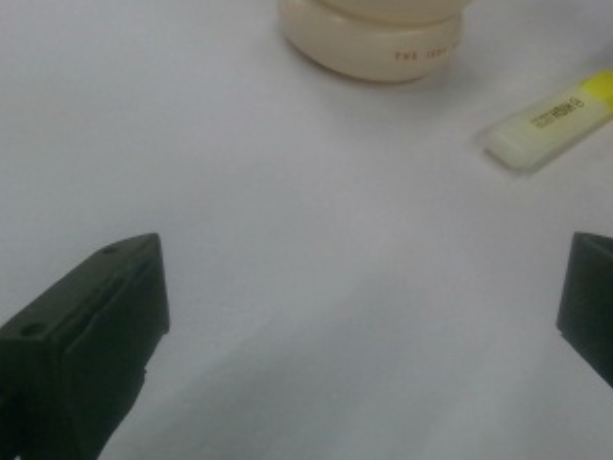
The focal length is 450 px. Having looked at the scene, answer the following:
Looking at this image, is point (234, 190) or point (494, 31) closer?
point (234, 190)

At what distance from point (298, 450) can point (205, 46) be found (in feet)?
0.653

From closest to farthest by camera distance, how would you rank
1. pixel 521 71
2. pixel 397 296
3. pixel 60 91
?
1. pixel 397 296
2. pixel 60 91
3. pixel 521 71

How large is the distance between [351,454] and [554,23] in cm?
33.6

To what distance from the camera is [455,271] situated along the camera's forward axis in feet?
0.543

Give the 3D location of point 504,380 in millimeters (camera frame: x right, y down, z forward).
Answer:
(63, 48, 141)

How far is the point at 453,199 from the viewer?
7.45 inches

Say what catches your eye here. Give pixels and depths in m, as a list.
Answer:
- highlighter (560, 120): 0.215 m

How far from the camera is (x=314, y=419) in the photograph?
0.414 feet

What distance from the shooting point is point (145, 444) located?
11.7cm

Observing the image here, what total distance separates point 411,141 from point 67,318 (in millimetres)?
177

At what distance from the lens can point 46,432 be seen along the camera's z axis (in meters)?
0.061

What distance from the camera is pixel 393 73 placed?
0.726 ft

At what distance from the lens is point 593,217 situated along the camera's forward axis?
195 mm

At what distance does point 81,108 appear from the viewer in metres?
0.192

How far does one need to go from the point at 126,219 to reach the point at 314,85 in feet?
0.387

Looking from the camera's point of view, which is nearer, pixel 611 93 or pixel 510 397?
pixel 510 397

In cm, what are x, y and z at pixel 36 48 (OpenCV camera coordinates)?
(-12.8, -8.6, 21.3)
